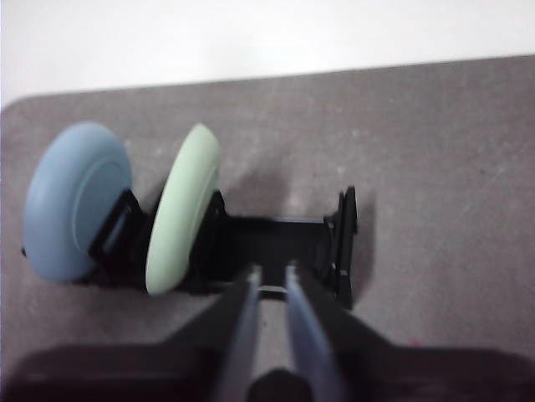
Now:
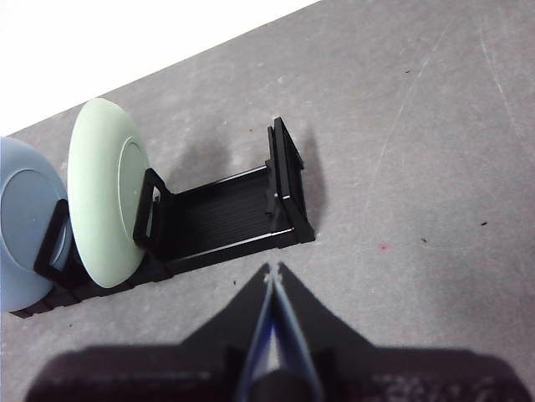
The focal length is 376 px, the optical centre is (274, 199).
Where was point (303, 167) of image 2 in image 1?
[356, 232]
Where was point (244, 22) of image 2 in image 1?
[334, 61]
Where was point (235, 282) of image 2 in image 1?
[265, 324]
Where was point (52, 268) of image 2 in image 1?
[101, 251]
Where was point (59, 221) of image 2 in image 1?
[121, 209]
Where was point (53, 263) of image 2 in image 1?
[104, 248]
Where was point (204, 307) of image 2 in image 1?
hidden
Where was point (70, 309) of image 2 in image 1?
[104, 292]
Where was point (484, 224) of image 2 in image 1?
hidden
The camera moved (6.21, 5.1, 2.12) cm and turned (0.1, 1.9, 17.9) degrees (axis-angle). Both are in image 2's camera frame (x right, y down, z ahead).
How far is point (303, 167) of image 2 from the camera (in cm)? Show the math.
Same point in image 1: (356, 232)
Lens distortion: small
With the camera's turn undone = (356, 232) rotated by (-0.1, -1.9, -17.9) degrees = (349, 208)
Shift in x = 349 - 303 = 46 px
Pixels from centre = 349 - 274 = 75 px
Depth = (focal length * move right - pixels from centre * move ahead) / shift = (376 * 6.21 - 75 * 2.12) / 46 = (2334.96 - 159) / 46 = 2175.96 / 46 = 47.3 cm
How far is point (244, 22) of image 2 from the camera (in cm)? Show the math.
Same point in image 1: (334, 61)
Lens distortion: small
With the camera's turn undone = (334, 61) rotated by (-0.1, -1.9, -17.9) degrees = (276, 52)
Shift in x = 276 - 244 = 32 px
Pixels from centre = 276 - 274 = 2 px
Depth = (focal length * move right - pixels from centre * move ahead) / shift = (376 * 6.21 - 2 * 2.12) / 32 = (2334.96 - 4.24) / 32 = 2330.72 / 32 = 72.8 cm
